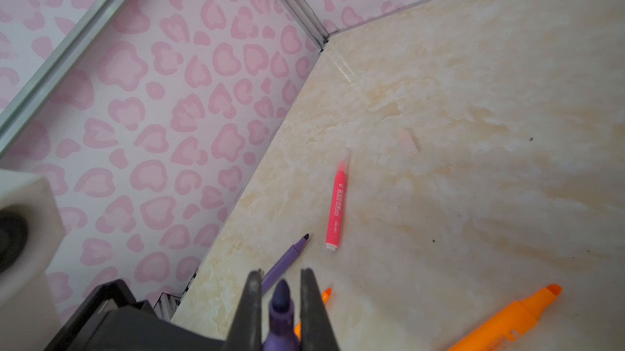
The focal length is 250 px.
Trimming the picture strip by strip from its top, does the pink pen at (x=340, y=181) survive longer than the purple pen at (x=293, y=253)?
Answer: no
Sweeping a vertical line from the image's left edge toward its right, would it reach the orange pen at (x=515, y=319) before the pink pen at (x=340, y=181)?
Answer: no
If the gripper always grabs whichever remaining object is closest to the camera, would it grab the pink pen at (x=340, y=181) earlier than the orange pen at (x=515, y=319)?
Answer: no
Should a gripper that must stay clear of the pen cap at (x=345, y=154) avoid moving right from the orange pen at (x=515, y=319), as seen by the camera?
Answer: no
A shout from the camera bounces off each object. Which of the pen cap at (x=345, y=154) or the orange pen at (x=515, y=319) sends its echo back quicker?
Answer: the orange pen
